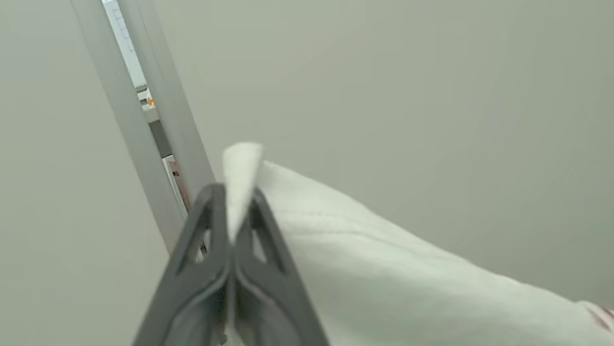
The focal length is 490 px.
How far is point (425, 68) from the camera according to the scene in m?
0.745

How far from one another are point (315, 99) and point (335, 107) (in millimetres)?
32

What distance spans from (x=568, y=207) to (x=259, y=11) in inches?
23.97

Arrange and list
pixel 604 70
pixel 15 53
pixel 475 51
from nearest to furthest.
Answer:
pixel 15 53 → pixel 475 51 → pixel 604 70

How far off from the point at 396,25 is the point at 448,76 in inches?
4.45

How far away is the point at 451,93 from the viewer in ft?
2.519

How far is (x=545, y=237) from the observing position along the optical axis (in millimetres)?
866

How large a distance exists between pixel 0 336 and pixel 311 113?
1.500 ft

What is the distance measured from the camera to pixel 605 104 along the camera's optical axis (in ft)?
3.052

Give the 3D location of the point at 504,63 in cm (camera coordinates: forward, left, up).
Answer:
(81.7, -29.6, 16.8)

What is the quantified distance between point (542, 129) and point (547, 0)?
20.5 cm

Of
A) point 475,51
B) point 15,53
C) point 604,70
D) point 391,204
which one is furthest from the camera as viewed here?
point 604,70

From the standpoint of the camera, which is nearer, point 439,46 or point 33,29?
point 33,29

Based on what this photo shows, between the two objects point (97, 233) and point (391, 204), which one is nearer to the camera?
point (97, 233)

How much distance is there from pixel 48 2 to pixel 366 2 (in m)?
0.413

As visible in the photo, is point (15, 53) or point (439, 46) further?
point (439, 46)

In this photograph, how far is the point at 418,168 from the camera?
0.741 metres

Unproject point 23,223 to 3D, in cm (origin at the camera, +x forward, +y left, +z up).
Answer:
(48.8, 30.7, -5.5)

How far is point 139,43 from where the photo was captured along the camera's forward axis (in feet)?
1.793

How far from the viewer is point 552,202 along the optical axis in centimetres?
87.2

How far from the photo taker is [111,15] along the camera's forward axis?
0.531 metres

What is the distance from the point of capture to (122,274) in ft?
1.773

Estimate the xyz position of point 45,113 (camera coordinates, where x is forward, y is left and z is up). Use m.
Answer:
(0.497, 0.286, 0.067)
